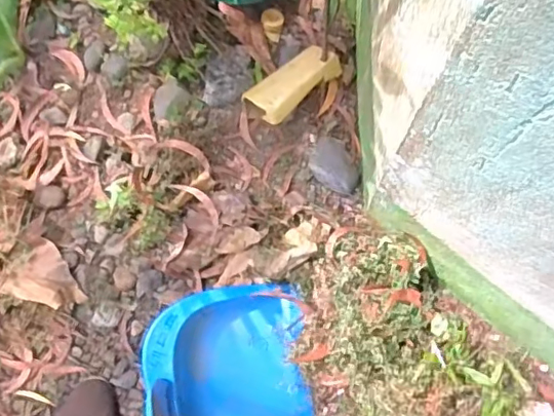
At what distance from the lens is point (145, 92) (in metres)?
1.167

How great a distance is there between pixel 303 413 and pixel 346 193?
1.311 feet

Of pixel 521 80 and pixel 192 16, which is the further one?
pixel 192 16

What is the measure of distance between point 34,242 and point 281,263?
471 millimetres

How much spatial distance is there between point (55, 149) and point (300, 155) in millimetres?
480

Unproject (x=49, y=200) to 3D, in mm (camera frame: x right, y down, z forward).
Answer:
(-439, -14, 1130)

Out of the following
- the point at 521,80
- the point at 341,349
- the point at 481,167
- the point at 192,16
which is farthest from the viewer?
the point at 192,16

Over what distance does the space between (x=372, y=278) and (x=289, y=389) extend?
250 mm

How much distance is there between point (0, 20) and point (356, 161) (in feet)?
2.477

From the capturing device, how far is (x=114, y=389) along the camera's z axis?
42.98 inches

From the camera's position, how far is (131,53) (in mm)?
1128

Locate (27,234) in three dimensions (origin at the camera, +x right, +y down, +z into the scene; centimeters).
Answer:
(-46.8, 5.0, 109.4)

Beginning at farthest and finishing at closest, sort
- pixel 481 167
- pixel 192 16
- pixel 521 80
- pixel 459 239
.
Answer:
pixel 192 16, pixel 459 239, pixel 481 167, pixel 521 80

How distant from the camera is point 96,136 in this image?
3.785 feet

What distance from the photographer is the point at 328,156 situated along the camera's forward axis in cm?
106.9

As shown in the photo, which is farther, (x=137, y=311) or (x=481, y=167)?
(x=137, y=311)

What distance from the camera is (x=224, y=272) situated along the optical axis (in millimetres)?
1077

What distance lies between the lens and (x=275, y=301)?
106.4 centimetres

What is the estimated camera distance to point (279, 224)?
1.069m

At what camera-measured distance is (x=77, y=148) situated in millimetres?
1144

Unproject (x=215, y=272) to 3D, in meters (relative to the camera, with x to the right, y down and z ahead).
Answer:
(-0.114, 0.120, 1.087)

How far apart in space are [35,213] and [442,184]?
796mm

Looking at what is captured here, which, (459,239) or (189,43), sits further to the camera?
(189,43)
